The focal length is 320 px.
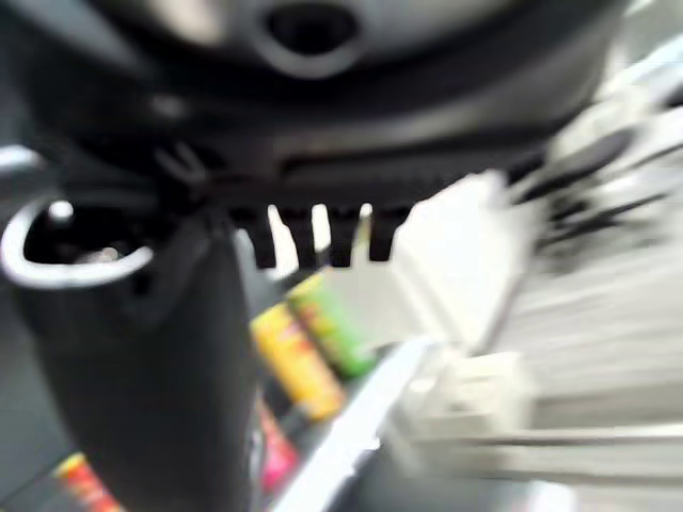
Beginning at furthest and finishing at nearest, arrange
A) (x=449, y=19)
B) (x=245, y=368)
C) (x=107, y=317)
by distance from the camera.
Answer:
(x=245, y=368), (x=107, y=317), (x=449, y=19)

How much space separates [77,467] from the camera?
1.020 ft

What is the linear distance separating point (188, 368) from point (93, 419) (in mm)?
27

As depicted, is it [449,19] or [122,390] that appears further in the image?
[122,390]

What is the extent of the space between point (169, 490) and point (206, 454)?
0.051 feet

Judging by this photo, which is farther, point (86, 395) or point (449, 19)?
point (86, 395)

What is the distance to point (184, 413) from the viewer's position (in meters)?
0.074

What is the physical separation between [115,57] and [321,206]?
0.040 metres

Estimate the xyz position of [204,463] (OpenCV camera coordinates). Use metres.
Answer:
(-0.035, 0.050, 0.082)

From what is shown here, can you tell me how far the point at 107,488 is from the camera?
0.084 meters

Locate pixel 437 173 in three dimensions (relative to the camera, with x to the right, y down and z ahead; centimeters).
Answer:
(1.7, -1.6, 5.6)

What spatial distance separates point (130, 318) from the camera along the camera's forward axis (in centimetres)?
6.1

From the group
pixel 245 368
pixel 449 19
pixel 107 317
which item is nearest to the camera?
pixel 449 19

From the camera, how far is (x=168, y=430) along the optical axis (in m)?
0.076

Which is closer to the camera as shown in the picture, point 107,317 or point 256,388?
point 107,317

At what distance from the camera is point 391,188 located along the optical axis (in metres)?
0.060

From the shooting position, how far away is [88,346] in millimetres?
63

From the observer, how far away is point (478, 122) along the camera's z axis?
0.047 meters

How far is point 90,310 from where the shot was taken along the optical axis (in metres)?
0.058

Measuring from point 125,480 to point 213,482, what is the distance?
0.022 meters

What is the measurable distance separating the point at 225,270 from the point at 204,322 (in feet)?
0.039

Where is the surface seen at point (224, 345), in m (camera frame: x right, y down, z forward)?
(-0.026, 0.018, 0.072)
